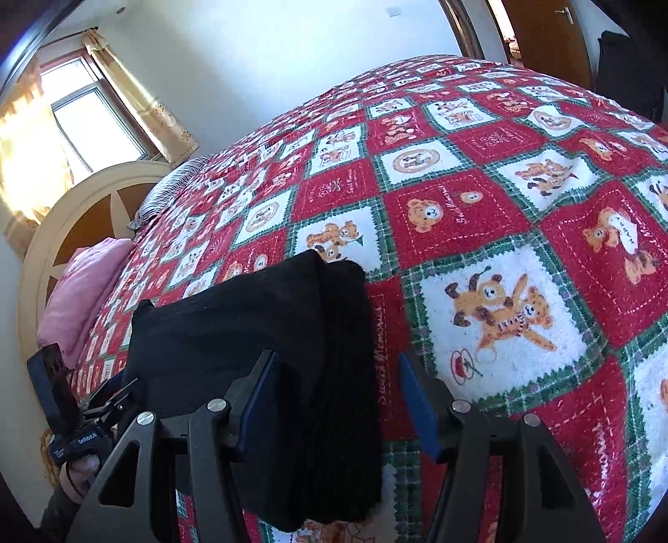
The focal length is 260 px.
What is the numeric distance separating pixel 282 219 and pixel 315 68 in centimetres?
218.2

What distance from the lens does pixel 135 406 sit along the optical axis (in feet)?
0.520

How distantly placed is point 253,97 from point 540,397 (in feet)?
8.305

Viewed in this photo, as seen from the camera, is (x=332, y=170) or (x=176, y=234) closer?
(x=332, y=170)

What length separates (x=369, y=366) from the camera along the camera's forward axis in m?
0.124

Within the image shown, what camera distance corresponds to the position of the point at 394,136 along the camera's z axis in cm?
29.8

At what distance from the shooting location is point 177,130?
1389 mm

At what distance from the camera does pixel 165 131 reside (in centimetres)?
134.3

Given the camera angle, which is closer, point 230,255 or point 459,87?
point 230,255

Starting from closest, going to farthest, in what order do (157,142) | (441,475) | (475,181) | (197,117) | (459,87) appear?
(441,475) → (475,181) → (459,87) → (157,142) → (197,117)

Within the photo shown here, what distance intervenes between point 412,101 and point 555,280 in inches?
17.10

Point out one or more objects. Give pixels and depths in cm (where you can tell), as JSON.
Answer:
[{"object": "headboard", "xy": [84, 209]}, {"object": "blanket", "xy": [501, 234], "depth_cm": 13.3}, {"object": "pants", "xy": [267, 343], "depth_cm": 13.7}, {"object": "pink pillow", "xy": [84, 293]}]

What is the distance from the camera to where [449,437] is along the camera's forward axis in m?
0.061

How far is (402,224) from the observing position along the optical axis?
184 mm

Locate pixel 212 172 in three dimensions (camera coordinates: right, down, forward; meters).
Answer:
(-0.482, -0.446, 0.845)

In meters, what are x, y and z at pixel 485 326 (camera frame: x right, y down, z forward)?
(0.071, 0.019, 0.107)

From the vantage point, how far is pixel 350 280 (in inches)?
6.06

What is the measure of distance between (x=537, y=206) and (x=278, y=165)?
1.391 ft
